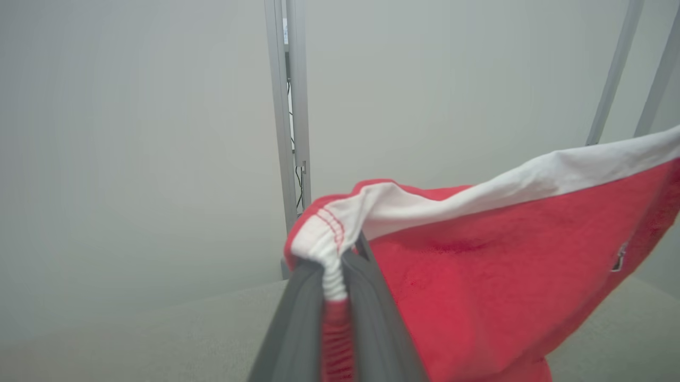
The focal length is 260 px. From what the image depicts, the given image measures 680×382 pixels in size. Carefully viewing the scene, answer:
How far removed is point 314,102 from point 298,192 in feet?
0.73

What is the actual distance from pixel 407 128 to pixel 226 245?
55.7 centimetres

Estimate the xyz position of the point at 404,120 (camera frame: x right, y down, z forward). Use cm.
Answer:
(16.8, -22.0, 68.0)

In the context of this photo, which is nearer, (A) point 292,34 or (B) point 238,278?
(A) point 292,34

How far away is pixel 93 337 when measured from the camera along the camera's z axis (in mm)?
338

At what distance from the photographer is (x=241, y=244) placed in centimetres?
66.7

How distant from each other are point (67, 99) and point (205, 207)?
313mm

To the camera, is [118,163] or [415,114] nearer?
[118,163]

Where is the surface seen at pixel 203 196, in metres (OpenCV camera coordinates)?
(-0.312, -0.020, 0.592)

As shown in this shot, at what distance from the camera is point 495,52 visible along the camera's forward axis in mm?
676

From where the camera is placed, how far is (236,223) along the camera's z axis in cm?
64.2

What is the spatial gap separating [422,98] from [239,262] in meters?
0.64

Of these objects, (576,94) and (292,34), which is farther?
(576,94)

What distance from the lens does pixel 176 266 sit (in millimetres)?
634

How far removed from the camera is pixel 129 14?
43.0 cm

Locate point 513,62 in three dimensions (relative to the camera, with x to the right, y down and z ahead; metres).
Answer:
(0.479, -0.394, 0.701)

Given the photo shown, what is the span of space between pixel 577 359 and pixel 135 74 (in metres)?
0.82

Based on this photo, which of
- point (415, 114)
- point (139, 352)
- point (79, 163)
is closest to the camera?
point (139, 352)

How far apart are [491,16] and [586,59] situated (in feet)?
1.34

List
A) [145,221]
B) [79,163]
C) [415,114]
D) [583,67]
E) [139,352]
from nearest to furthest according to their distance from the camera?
[139,352] → [79,163] → [145,221] → [415,114] → [583,67]

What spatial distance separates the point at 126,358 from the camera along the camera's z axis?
305mm

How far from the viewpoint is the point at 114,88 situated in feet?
1.53

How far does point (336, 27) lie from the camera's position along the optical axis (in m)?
0.55
